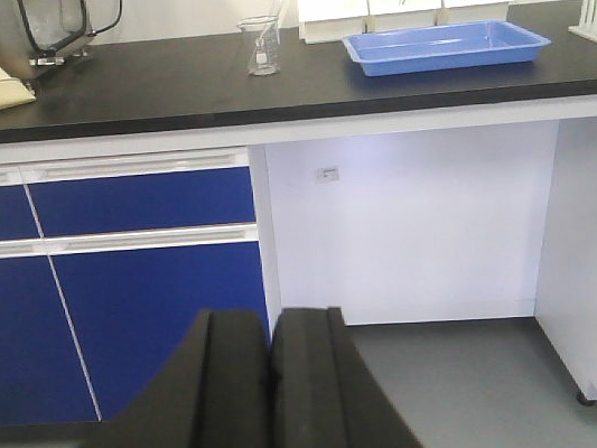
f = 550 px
the camera and the point at 254,374 less than 20 cm apart? (Y/N) -> Y
Give me the range from the camera to the point at 391,351. -> 146.0 cm
Which would the camera see as farther away: the point at 295,270 or the point at 100,311? -> the point at 295,270
Is the distance from the camera to the point at 446,95 smaller than the distance from the camera to the point at 152,90? (Y/N) -> Y
distance from camera to the point at 205,167? -> 92.9 cm
From the point at 446,95, how far is the point at 205,167? -> 40.3 cm
How far would I have to move to get from the point at 391,351 to the point at 152,90 in a straight line? -> 89.2 cm
